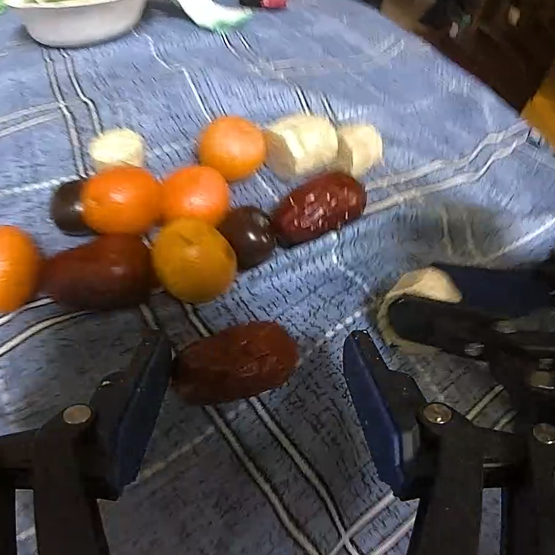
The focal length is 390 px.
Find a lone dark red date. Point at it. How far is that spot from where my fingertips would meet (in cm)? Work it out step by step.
Where the fingertips would meet: pixel (257, 337), depth: about 13.1 cm
Lone dark red date: pixel (234, 369), depth: about 12.0 cm
Ahead = object depth - fingertip depth = 12.0 - 13.1 = -1.1 cm
Right of the fingertips: about -0.8 cm
Down from the fingertips: about 0.8 cm
Straight-line distance = sqrt(ahead^2 + right^2 + down^2) = sqrt((-1.1)^2 + (-0.8)^2 + 0.8^2) = 1.6 cm
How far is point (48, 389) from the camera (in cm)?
12.1
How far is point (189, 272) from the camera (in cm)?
13.5
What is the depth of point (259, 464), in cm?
11.9
